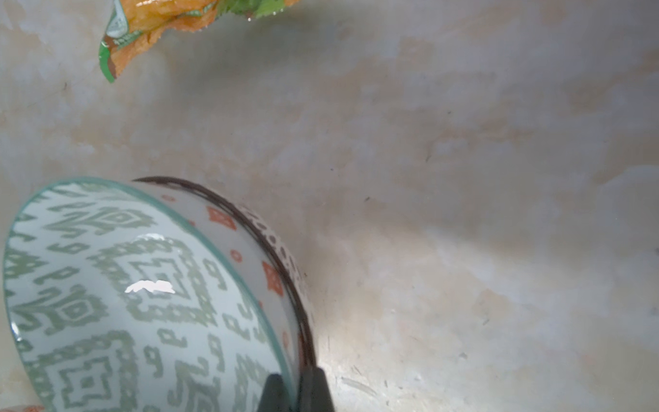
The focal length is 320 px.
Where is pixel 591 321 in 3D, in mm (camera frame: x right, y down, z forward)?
(92, 38, 133)

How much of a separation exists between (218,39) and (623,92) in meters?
0.16

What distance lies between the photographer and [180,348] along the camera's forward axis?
0.13m

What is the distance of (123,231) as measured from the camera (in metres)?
0.11

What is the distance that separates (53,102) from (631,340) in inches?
12.41

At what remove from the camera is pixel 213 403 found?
124mm

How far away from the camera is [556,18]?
12.2cm

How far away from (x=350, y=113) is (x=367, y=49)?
25 mm

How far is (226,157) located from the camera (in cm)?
16.3

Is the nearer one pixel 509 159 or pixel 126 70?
pixel 509 159

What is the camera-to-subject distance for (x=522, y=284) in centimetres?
13.7

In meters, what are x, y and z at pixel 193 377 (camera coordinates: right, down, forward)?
(-0.055, 0.064, 0.127)

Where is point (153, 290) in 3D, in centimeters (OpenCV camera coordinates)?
(-7.4, 3.3, 12.7)

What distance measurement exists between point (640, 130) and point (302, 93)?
0.391 feet

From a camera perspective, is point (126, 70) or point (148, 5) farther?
point (126, 70)

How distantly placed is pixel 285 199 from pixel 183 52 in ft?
0.30

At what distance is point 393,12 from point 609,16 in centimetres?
6.9

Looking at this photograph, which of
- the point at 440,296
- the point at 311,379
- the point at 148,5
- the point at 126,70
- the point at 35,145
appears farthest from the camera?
the point at 35,145

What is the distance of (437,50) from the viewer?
13.2cm

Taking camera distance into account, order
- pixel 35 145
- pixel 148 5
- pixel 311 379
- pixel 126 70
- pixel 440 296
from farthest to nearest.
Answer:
1. pixel 35 145
2. pixel 126 70
3. pixel 440 296
4. pixel 148 5
5. pixel 311 379

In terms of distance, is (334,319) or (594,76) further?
(334,319)

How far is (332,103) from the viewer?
14.5cm

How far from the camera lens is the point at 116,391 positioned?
121mm
